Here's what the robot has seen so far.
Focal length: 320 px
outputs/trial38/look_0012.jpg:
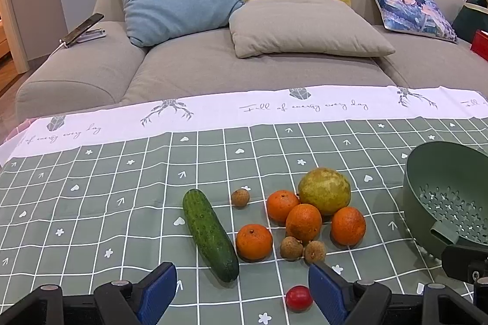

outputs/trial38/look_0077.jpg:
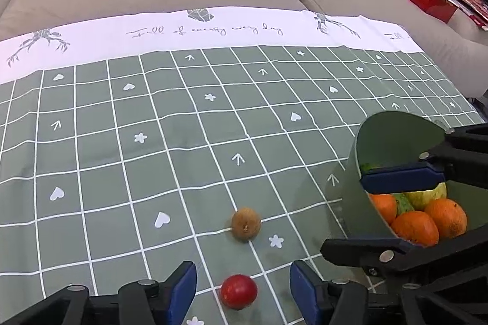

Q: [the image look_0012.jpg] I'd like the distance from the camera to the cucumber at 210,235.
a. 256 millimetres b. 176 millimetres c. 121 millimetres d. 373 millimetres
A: d
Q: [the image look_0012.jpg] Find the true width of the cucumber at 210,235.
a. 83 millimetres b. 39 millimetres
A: b
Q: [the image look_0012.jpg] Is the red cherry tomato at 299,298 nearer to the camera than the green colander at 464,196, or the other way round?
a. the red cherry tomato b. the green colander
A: a
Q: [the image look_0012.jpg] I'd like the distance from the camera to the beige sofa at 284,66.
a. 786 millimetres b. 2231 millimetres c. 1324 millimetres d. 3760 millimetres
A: a
